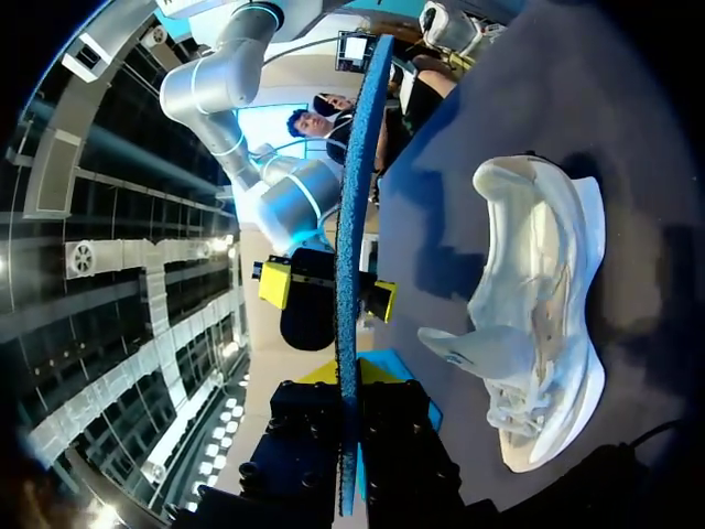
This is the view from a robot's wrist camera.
the spot at [208, 398] z-depth (m) = 4.92
estimated depth of the spot at [261, 208] (m) = 0.34
measured depth of the spot at [466, 326] (m) = 0.34
viewer distance to the spot at [196, 154] (m) = 4.29
the spot at [176, 279] z-depth (m) = 4.30
the spot at [153, 265] depth estimate (m) = 3.53
sensor-to-spot at [193, 439] distance (m) = 3.52
direct distance the spot at [208, 398]–the spot at [153, 265] (m) = 3.97
